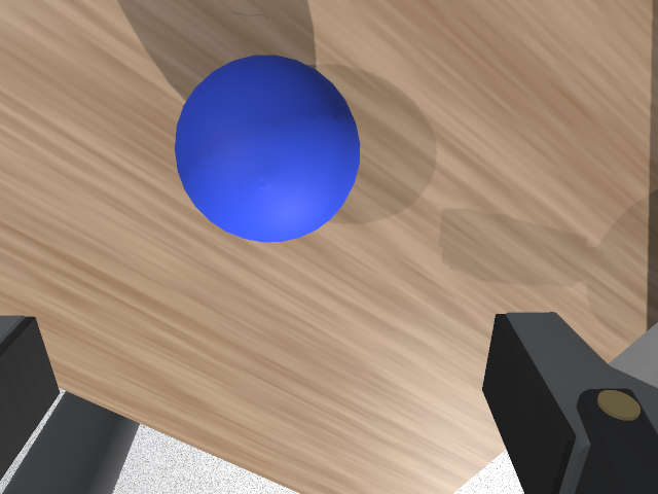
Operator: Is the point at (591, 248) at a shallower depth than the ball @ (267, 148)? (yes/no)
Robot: no
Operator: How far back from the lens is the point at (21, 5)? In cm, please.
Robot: 18.4 cm, roughly.
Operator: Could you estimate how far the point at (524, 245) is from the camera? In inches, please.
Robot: Roughly 9.4 in from the viewpoint.
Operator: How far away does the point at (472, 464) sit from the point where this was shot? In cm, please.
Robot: Roughly 30.9 cm.
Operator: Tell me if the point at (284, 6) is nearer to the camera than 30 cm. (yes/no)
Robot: yes
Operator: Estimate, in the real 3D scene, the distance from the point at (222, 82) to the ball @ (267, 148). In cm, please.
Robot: Roughly 2.8 cm in a straight line.
